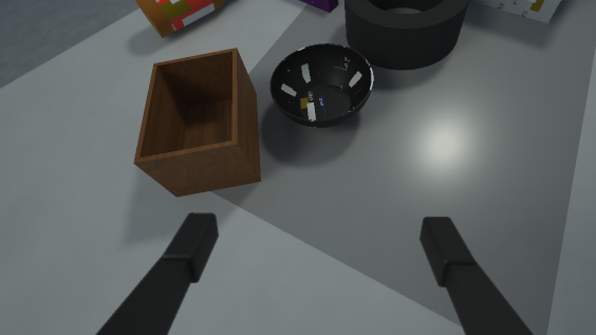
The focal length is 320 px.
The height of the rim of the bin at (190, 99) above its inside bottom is 5.4 cm.
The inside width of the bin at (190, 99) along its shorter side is 6.3 cm.
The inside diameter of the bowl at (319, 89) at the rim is 8.3 cm.
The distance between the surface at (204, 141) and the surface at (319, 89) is 11.4 cm.
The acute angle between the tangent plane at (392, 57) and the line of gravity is 0°.
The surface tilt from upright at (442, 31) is 0°.
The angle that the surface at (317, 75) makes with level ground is 49°.
